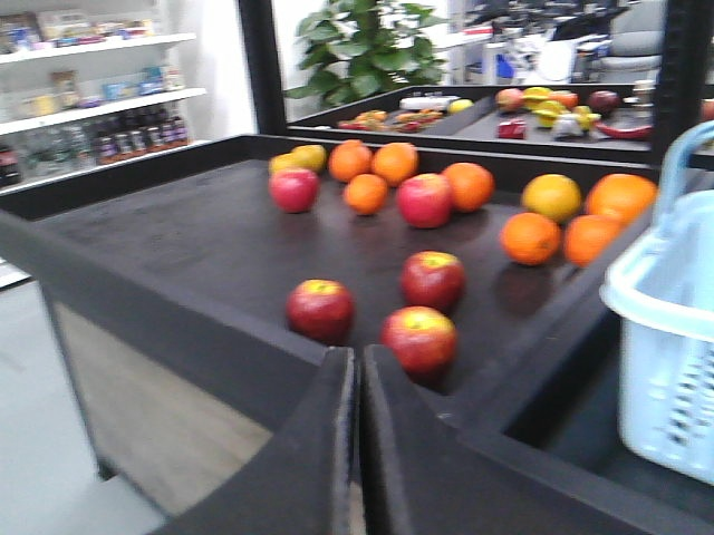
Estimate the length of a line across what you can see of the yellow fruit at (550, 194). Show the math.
True size ≈ 8.6 cm
Edge pixels: (527, 184), (579, 207)
Size in the image = √((579 − 527)² + (207 − 184)²) = 57 px
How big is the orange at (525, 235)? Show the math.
True size ≈ 7.4 cm
Edge pixels: (505, 226), (556, 251)
Size in the image = √((556 − 505)² + (251 − 226)²) = 57 px
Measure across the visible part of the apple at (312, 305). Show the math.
True size ≈ 7.4 cm
Edge pixels: (288, 296), (351, 320)
Size in the image = √((351 − 288)² + (320 − 296)²) = 67 px
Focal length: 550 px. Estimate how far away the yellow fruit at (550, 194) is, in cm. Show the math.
Distance = focal length × true size / size in the image = 550 × 8.6 / 57 = 83.0 cm
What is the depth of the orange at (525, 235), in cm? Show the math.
Distance = focal length × true size / size in the image = 550 × 7.4 / 57 = 71.4 cm
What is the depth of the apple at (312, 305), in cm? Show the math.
Distance = focal length × true size / size in the image = 550 × 7.4 / 67 = 60.7 cm
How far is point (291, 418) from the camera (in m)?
0.085
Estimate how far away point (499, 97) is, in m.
1.765
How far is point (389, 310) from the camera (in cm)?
68.4
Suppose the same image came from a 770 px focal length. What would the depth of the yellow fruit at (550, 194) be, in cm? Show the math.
Distance = focal length × true size / size in the image = 770 × 8.6 / 57 = 116.2 cm
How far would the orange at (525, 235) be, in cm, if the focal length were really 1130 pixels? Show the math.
Distance = focal length × true size / size in the image = 1130 × 7.4 / 57 = 146.7 cm
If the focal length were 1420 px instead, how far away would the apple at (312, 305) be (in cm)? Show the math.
Distance = focal length × true size / size in the image = 1420 × 7.4 / 67 = 156.8 cm
